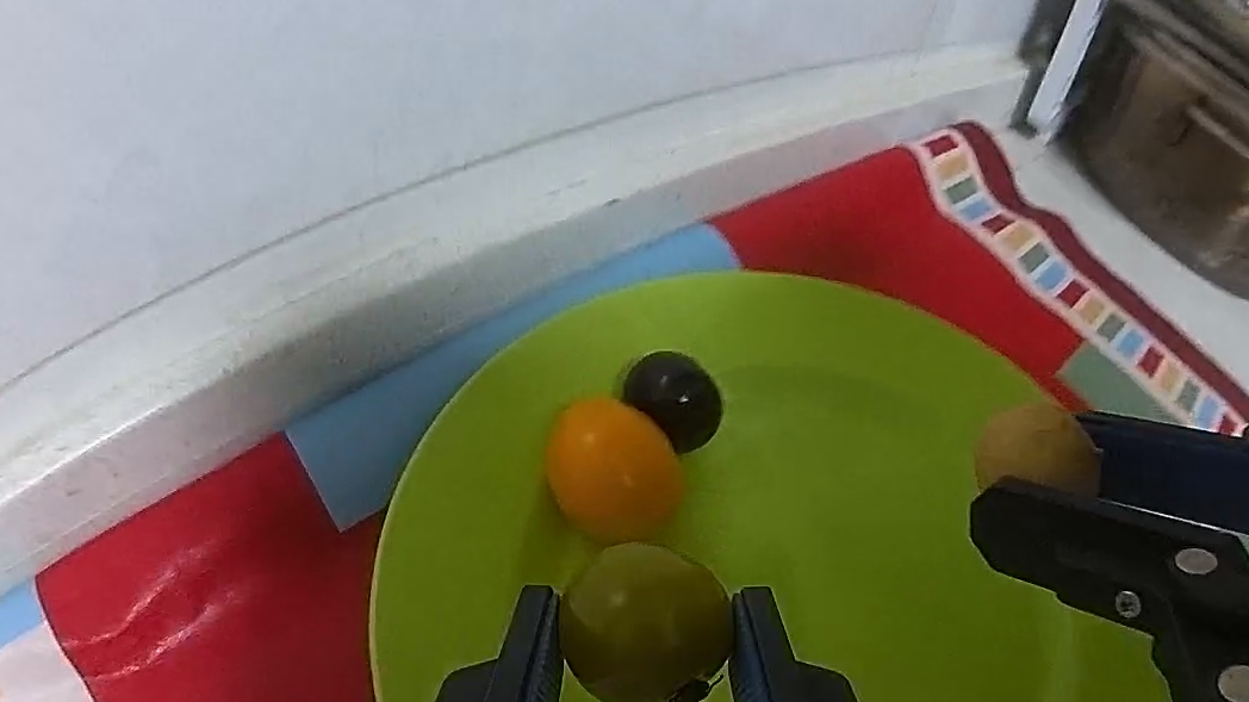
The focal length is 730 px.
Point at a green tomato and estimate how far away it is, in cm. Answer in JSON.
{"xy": [645, 623], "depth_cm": 10.6}
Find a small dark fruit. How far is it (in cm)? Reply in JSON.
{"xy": [675, 401], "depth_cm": 19.2}
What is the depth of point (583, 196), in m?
0.22
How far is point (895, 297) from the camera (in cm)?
26.4
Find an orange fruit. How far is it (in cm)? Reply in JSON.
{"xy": [613, 470], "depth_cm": 17.4}
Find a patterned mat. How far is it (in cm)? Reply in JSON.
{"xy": [202, 591], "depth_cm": 16.0}
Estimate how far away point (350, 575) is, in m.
0.17
